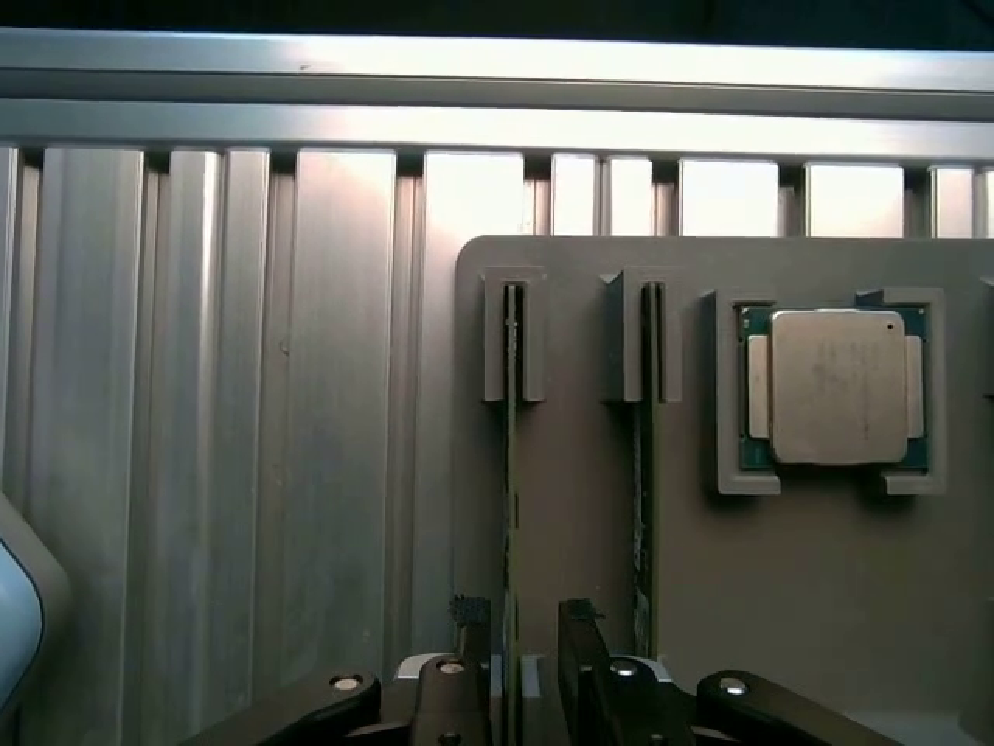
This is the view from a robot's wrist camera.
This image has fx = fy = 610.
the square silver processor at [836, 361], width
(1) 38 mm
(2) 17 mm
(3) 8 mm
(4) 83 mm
1
